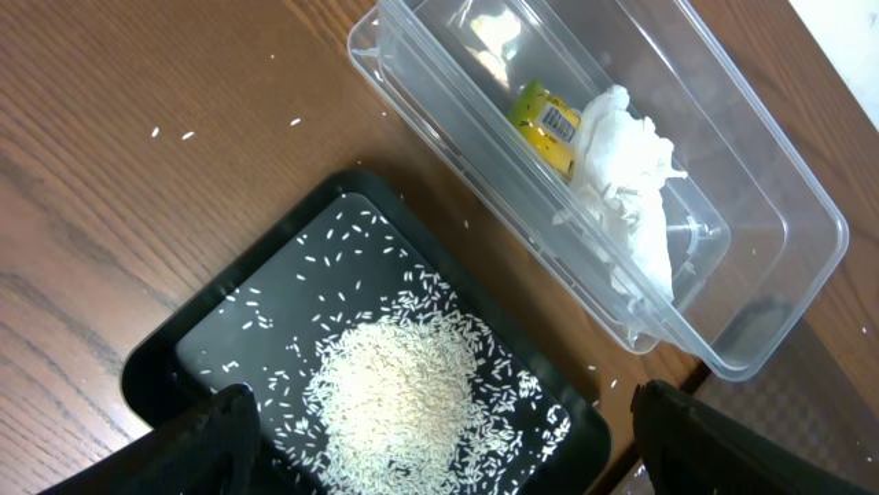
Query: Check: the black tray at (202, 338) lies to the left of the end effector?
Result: yes
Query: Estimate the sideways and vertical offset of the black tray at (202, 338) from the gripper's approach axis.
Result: Move 15.2 centimetres left and 10.3 centimetres down.
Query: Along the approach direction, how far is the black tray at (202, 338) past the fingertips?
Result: 15.6 centimetres ahead.
